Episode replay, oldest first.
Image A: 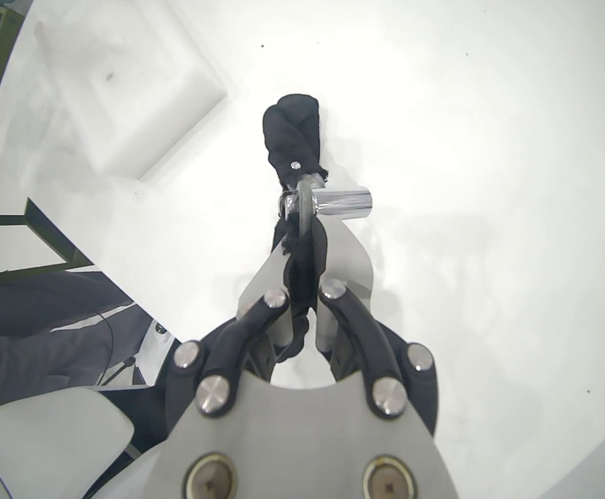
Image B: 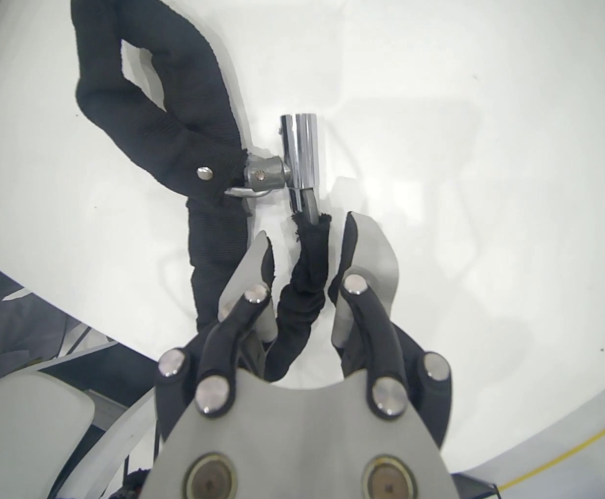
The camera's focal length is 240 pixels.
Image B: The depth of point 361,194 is thirteen centimetres.
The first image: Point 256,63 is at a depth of twenty-three centimetres.
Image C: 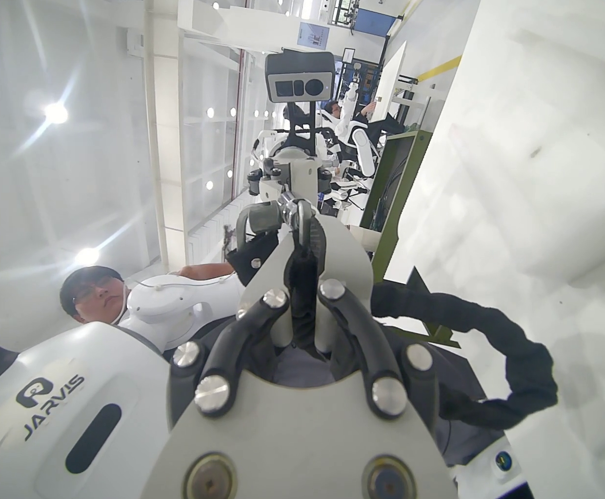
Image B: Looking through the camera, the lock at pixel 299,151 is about eleven centimetres away.
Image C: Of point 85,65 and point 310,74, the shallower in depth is point 310,74.
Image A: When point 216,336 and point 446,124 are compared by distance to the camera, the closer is point 216,336.
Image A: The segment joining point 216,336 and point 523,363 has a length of twenty-eight centimetres.
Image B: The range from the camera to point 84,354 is fifty-two centimetres.
